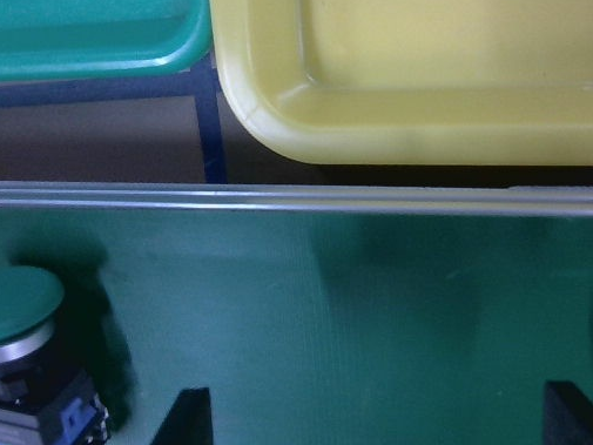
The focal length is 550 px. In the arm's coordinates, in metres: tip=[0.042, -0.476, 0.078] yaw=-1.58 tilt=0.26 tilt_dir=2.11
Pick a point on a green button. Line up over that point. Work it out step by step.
Green button: pixel (0, 303)
Spot straight below the gripper: (379, 374)
Gap right in the picture ≈ -0.127 m
Gap up in the picture ≈ 0.019 m
Picture right, in the arm's axes = (cos(yaw), sin(yaw)) = (cos(-1.58), sin(-1.58)) = (-0.009, -1.000)
Picture up, in the arm's axes = (-sin(yaw), cos(yaw)) = (1.000, -0.009)
Move = gap right × picture right + gap up × picture up = -0.127 × (-0.009, -1.000) + 0.019 × (1.000, -0.009) = (0.020, 0.127) m
Target = tip + move = (0.042, -0.476) + (0.020, 0.127) = (0.062, -0.349) m
Length of the move = √(0.020² + 0.127²) = 0.129 m
Already lined up (within 0.02 m)? 0.129 ≥ 0.02, so no
